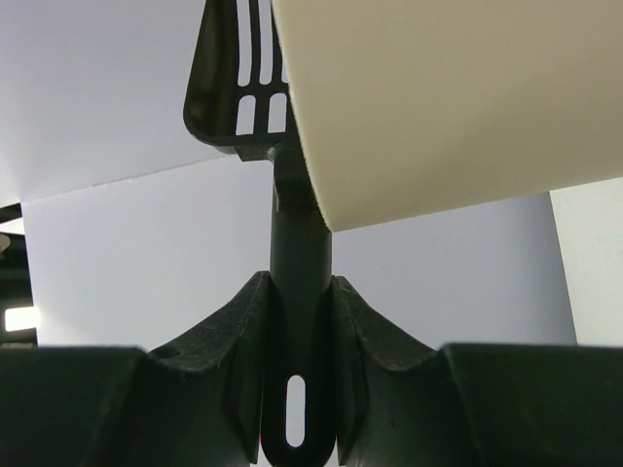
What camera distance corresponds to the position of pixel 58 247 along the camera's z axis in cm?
71.9

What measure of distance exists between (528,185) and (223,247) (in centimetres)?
60.6

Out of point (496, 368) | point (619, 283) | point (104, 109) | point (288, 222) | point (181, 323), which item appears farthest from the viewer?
point (181, 323)

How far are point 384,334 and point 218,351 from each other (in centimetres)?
3.7

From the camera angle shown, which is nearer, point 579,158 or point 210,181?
point 579,158

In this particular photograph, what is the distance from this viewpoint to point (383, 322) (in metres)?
0.09

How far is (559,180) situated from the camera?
11.0 centimetres

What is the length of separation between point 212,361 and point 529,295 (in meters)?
0.65

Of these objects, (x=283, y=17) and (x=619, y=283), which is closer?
(x=283, y=17)

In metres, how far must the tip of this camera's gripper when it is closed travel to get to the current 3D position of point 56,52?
0.38

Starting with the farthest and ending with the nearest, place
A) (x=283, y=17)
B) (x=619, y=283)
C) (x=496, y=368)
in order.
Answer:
(x=619, y=283)
(x=283, y=17)
(x=496, y=368)

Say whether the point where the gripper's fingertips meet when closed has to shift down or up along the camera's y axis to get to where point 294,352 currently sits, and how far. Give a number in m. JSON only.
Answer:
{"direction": "down", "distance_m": 0.018}

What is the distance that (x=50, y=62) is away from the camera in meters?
0.38

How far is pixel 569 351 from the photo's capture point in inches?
1.35

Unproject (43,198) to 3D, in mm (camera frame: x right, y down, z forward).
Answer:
(-509, -64, 725)

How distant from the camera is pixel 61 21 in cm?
33.9

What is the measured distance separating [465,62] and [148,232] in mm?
694

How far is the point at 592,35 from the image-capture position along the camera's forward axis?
79mm

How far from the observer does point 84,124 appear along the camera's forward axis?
0.50 meters

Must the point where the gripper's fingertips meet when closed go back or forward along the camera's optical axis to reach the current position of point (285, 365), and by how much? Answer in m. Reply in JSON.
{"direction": "back", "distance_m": 0.033}

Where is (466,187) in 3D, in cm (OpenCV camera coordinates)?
(4.4, -1.3, 10.7)

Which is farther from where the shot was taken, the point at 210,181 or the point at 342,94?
the point at 210,181

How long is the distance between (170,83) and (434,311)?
1.656ft

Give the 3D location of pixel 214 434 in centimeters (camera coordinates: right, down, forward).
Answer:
(-1.6, 3.4, 6.4)

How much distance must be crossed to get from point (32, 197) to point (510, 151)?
833mm

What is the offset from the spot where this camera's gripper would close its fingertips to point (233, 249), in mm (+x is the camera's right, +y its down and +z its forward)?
(-131, 12, 522)

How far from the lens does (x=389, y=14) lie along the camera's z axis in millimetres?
79
